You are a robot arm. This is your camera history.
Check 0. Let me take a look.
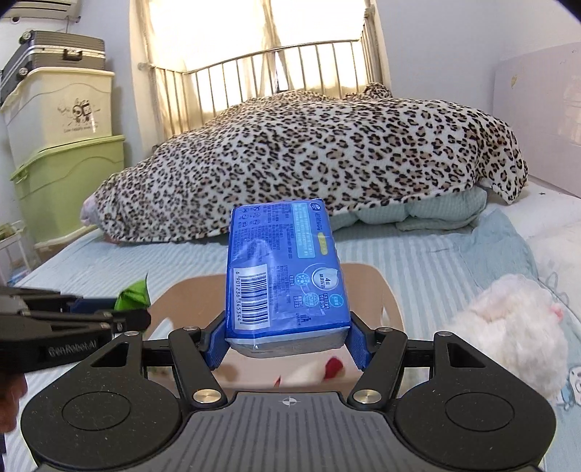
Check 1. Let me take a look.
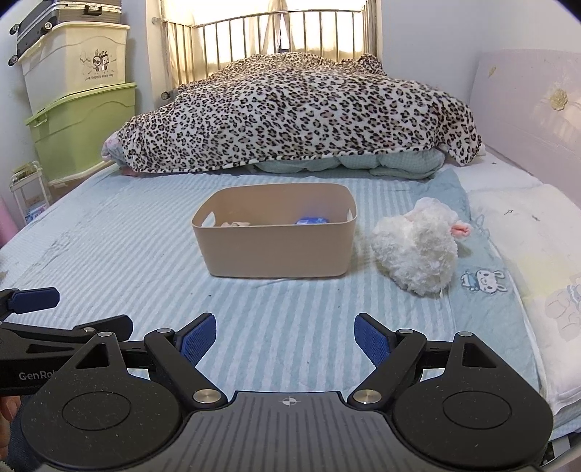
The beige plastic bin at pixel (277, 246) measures 27.4 centimetres across.
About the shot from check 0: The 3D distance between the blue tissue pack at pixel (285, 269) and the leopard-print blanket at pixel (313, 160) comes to 55.6 centimetres.
